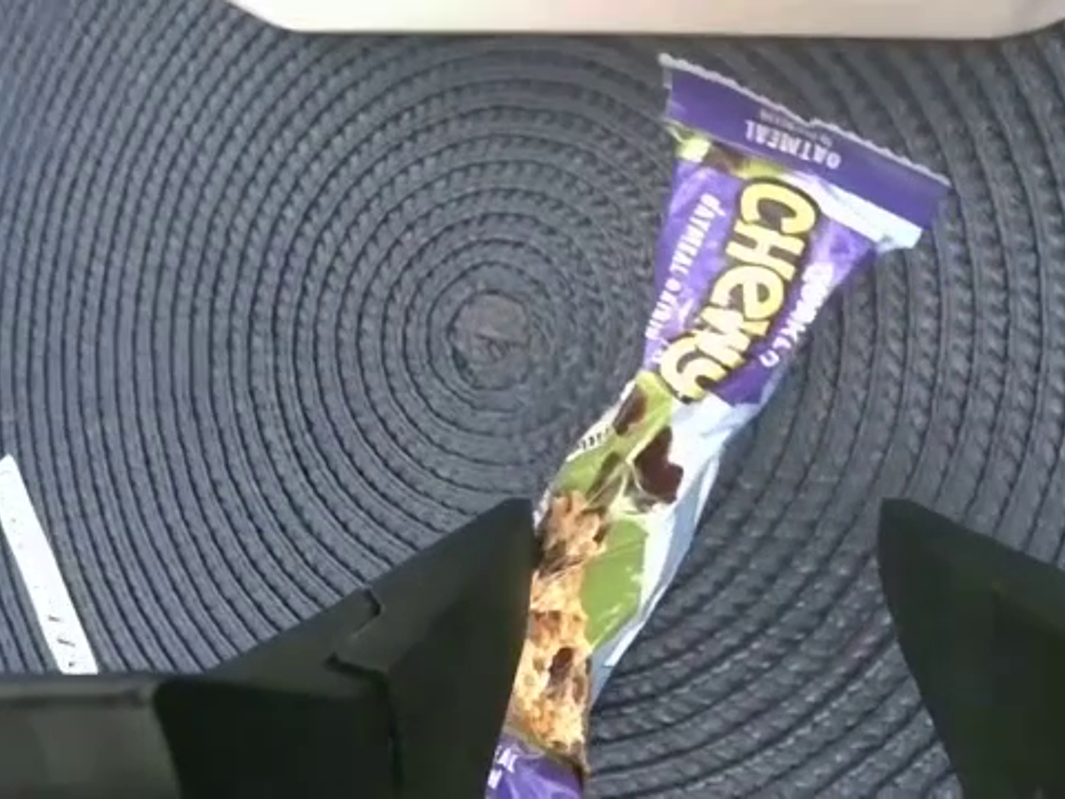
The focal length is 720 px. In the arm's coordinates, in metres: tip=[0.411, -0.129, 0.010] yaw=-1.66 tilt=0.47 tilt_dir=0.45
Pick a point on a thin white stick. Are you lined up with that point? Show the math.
Thin white stick: at (38, 564)
Spot straight below the gripper: (729, 511)
Error right in the image ≈ -0.162 m
Error up in the image ≈ -0.017 m
Image right, in the arm's axes = (cos(yaw), sin(yaw)) = (cos(-1.66), sin(-1.66)) = (-0.089, -0.996)
Image up, in the arm's axes = (-sin(yaw), cos(yaw)) = (0.996, -0.089)
Move = error right × image right + error up × image up = -0.162 × (-0.089, -0.996) + (-0.017) × (0.996, -0.089) = (-0.003, 0.163) m
Goal = tip + move = (0.411, -0.129) + (-0.003, 0.163) = (0.408, 0.034) m
Length of the move = √((-0.003)² + 0.163²) = 0.163 m
Lined up (within 0.02 m)? 0.163 ≥ 0.02, so no
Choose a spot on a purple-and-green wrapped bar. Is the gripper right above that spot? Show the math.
Purple-and-green wrapped bar: at (691, 380)
Spot straight below the gripper: (729, 511)
Error right in the image ≈ -0.002 m
Error up in the image ≈ 0.022 m
Image right, in the arm's axes = (cos(yaw), sin(yaw)) = (cos(-1.66), sin(-1.66)) = (-0.089, -0.996)
Image up, in the arm's axes = (-sin(yaw), cos(yaw)) = (0.996, -0.089)
Move = error right × image right + error up × image up = -0.002 × (-0.089, -0.996) + 0.022 × (0.996, -0.089) = (0.022, 0.000) m
Goal = tip + move = (0.411, -0.129) + (0.022, 0.000) = (0.433, -0.129) m
Length of the move = √(0.022² + 0.000²) = 0.022 m
Lined up (within 0.02 m)? 0.022 ≥ 0.02, so no
